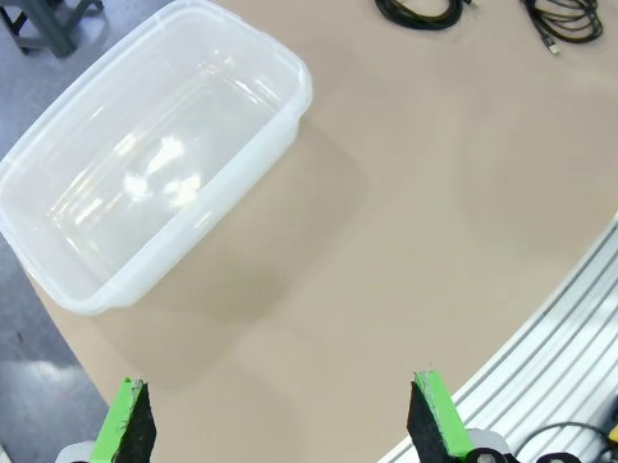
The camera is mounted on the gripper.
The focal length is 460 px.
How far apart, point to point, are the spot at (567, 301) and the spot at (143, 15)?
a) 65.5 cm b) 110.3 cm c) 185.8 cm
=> c
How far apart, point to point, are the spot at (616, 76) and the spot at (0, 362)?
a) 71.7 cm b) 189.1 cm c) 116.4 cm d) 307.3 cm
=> b
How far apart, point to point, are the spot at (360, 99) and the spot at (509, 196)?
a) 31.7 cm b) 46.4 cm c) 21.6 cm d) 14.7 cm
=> c
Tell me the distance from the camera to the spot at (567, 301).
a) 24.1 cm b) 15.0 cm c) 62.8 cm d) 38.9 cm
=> c
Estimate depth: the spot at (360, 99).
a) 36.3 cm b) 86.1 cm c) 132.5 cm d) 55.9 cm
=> d
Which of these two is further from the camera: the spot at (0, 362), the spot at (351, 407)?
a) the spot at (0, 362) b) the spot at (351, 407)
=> a
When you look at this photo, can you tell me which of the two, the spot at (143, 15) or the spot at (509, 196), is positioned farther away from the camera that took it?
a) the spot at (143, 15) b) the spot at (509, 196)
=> a
